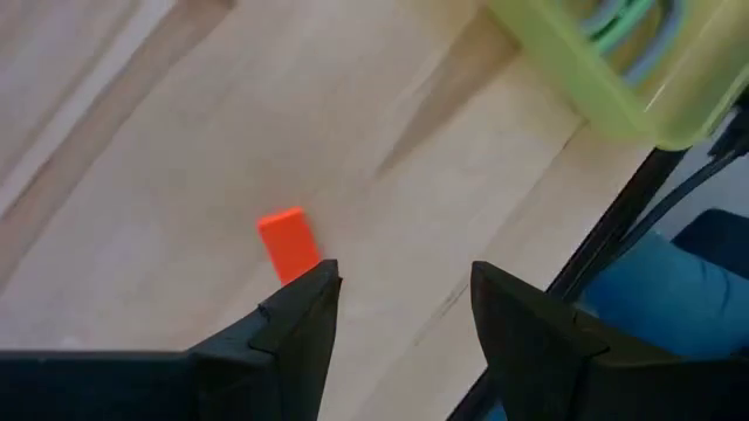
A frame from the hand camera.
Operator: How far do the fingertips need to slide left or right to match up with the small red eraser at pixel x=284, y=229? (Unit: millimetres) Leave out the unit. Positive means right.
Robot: -50
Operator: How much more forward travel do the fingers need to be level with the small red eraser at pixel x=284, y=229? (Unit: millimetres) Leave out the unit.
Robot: 53
